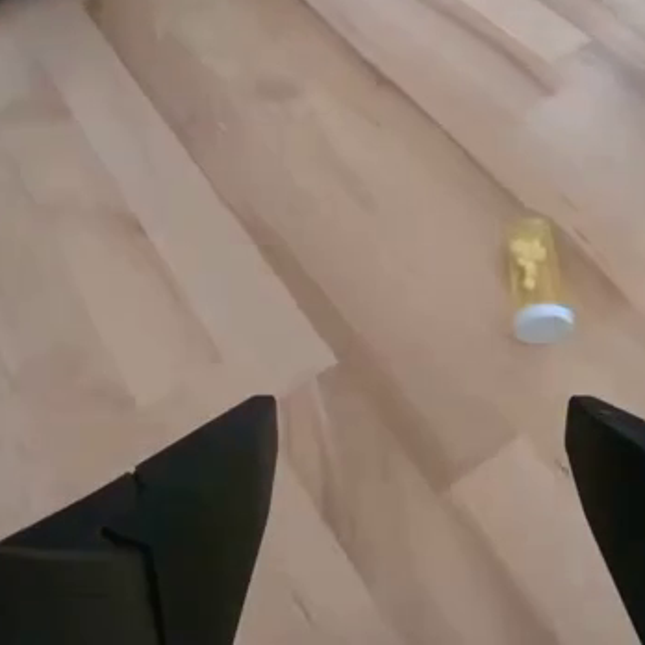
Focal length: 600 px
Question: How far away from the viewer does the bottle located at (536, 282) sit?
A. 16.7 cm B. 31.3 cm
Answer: B. 31.3 cm

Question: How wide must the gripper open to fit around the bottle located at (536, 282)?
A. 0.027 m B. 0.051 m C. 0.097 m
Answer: A. 0.027 m

